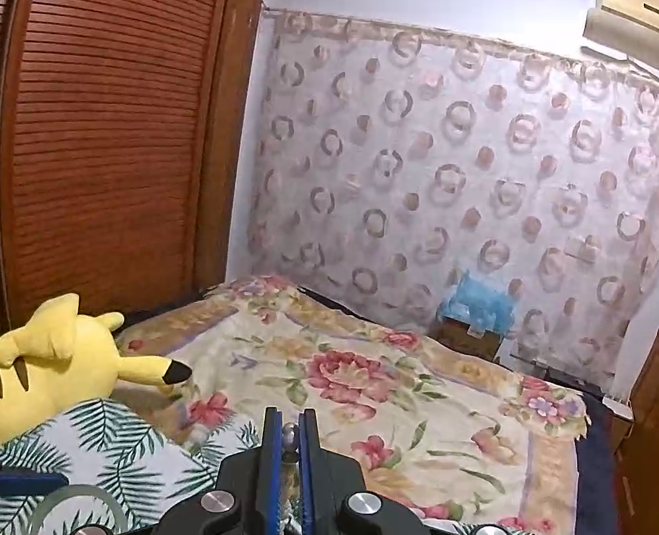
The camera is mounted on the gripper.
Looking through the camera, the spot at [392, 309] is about 7.2 ft away.
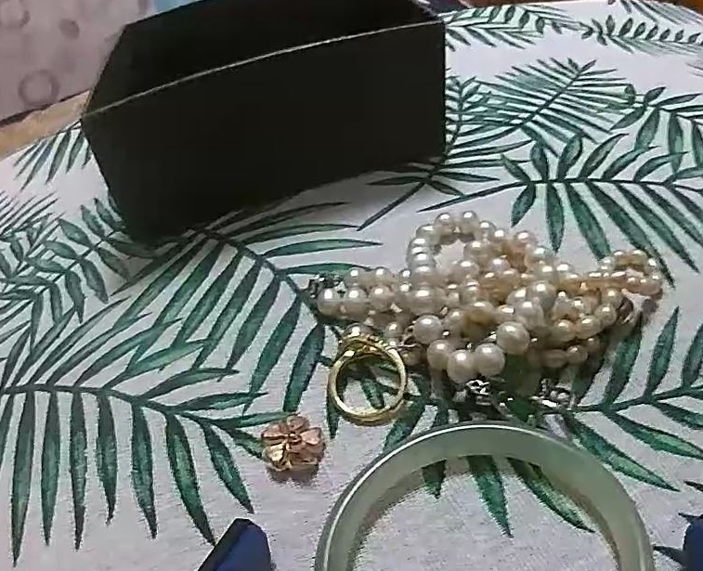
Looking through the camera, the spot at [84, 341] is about 0.6 ft away.
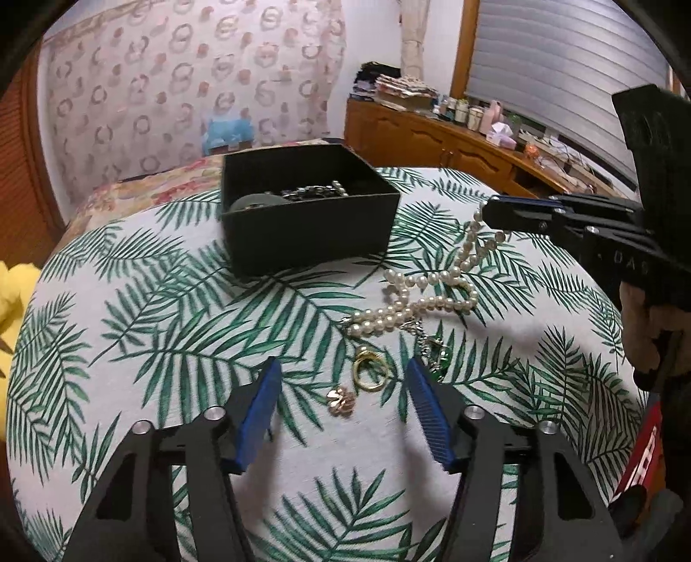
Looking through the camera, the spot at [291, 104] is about 5.3 ft away.
